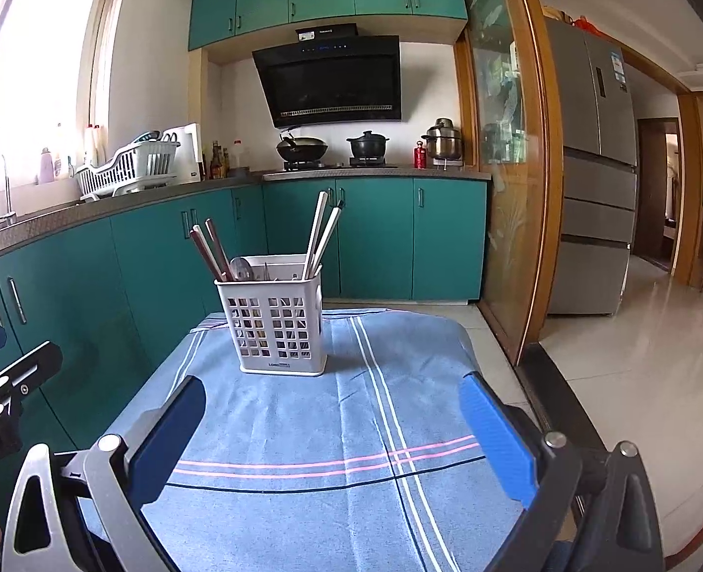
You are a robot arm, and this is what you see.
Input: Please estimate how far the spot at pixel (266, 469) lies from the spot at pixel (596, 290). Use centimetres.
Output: 200.5 cm
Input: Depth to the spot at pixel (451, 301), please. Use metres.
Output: 1.781 m
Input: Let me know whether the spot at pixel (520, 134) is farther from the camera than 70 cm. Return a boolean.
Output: true
